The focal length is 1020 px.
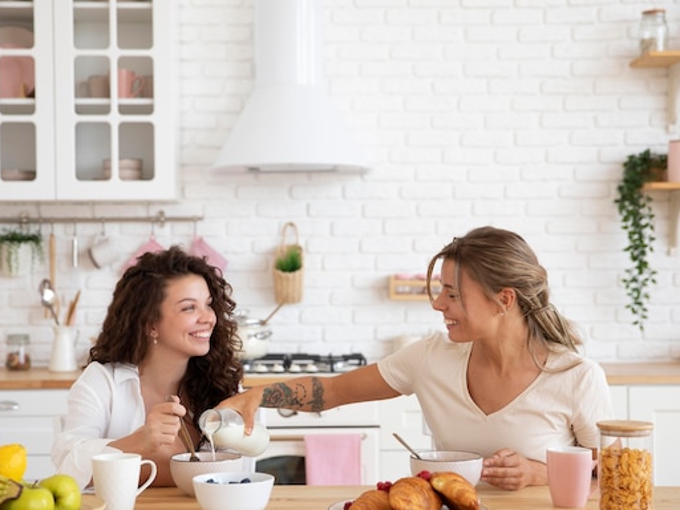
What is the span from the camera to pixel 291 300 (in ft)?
14.7

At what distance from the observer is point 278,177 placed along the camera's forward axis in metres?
4.59

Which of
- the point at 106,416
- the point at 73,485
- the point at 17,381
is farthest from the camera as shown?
the point at 17,381

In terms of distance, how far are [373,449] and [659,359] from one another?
4.81ft

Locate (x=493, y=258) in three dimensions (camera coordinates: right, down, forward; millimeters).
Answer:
(376, 8, 2514)

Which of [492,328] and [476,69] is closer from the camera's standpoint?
[492,328]

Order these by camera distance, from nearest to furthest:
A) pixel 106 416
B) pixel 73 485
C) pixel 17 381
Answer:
pixel 73 485
pixel 106 416
pixel 17 381

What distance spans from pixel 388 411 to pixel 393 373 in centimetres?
134

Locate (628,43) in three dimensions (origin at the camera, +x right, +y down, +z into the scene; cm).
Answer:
(128, -94, 457)

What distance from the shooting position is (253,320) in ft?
13.9

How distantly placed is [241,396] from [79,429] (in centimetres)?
38

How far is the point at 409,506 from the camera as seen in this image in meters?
1.77

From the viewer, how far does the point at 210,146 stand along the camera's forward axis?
456 cm

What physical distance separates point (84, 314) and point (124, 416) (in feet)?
7.09

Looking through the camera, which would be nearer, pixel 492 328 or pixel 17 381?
pixel 492 328

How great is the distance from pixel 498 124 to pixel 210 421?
2748 mm

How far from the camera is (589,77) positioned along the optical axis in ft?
15.0

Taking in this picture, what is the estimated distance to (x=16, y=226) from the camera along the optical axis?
456cm

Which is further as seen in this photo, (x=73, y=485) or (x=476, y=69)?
(x=476, y=69)

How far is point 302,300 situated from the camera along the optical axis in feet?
15.0

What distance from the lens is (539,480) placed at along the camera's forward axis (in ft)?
7.31

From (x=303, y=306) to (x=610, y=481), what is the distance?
9.19 feet

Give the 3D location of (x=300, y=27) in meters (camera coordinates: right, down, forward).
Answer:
(-0.16, -0.95, 4.27)
